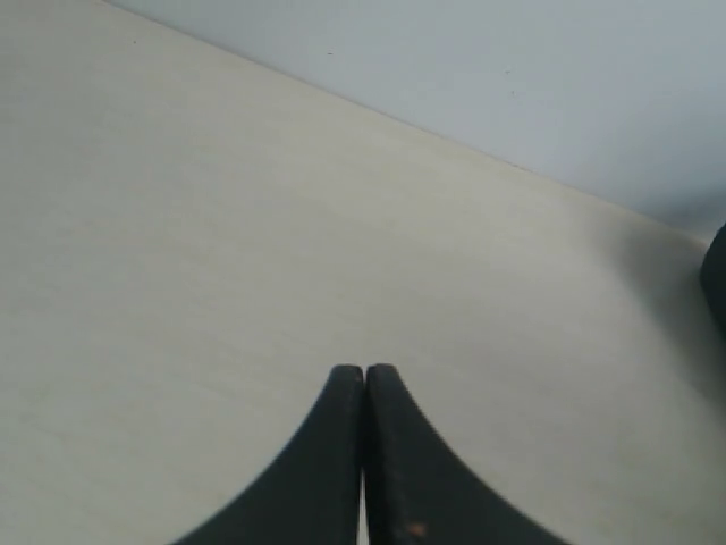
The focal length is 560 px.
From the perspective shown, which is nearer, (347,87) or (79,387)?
(79,387)

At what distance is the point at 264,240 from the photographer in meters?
0.45

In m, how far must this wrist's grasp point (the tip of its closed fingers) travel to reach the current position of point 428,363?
0.29

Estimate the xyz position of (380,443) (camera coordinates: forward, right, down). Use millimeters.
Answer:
(87, 3, 30)

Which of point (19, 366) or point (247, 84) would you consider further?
point (247, 84)

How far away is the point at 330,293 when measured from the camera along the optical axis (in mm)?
425

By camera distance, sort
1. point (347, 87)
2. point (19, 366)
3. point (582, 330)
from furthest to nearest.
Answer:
point (347, 87)
point (582, 330)
point (19, 366)

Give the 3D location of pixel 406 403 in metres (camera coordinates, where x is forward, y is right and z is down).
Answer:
(0.098, 0.008, 0.027)

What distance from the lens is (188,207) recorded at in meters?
0.45

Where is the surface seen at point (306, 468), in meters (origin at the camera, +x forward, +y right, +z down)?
(0.078, -0.008, 0.030)

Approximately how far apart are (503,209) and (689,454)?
0.28 m

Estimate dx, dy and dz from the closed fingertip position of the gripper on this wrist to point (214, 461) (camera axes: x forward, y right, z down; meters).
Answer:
(0.185, -0.081, 0.081)

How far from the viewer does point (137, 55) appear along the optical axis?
0.60 meters

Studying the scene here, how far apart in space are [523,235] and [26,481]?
1.529 ft

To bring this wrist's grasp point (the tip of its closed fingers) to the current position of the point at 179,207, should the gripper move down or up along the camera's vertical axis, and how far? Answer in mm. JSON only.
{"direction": "up", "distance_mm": 67}

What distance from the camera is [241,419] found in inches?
12.88

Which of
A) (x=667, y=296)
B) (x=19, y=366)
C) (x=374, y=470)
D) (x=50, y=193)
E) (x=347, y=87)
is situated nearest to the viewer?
(x=374, y=470)

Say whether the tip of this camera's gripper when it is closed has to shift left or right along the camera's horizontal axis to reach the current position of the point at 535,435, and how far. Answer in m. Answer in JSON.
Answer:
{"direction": "right", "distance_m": 0.119}

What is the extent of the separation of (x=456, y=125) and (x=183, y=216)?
369mm

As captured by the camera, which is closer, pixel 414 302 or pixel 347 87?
pixel 414 302

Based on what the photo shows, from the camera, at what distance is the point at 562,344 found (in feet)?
1.54

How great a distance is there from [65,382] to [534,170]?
1.834 ft

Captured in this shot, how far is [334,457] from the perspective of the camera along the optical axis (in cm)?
8.1

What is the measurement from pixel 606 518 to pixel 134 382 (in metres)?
0.30

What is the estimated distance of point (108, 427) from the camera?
0.30 m

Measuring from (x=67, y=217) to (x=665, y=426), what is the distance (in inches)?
18.68

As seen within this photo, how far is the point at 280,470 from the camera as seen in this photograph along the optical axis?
0.253ft
